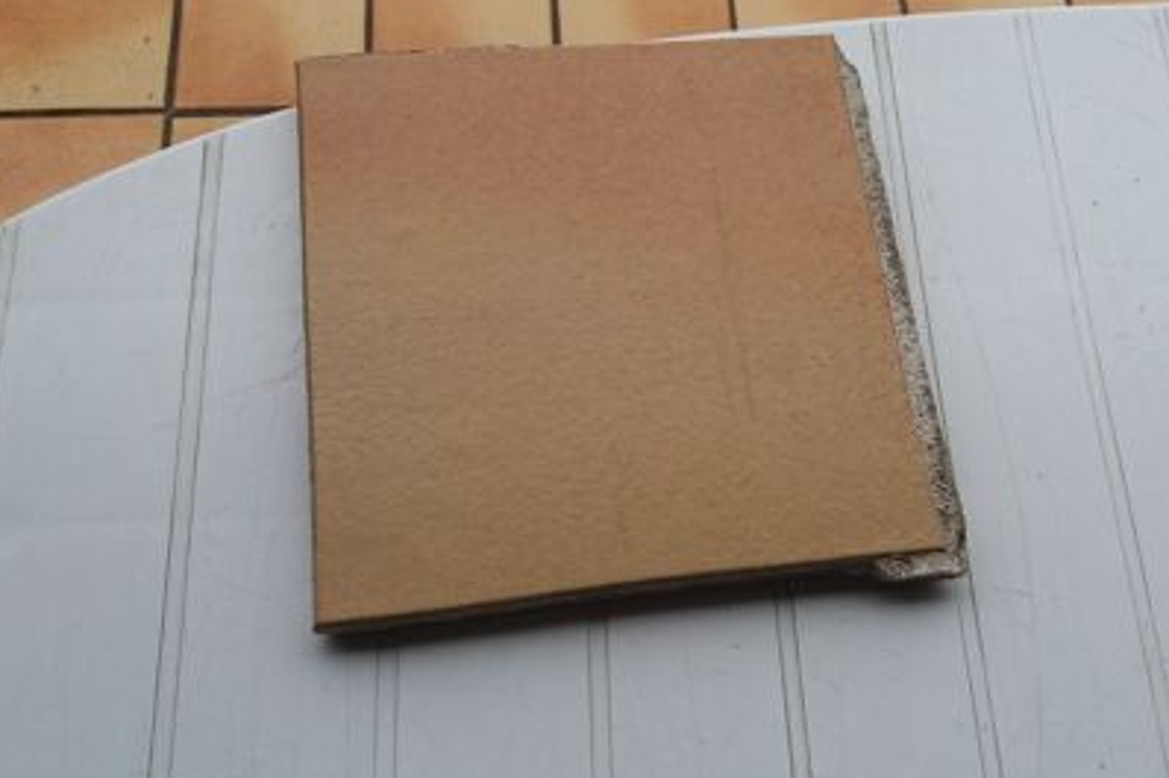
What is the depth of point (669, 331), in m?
0.39
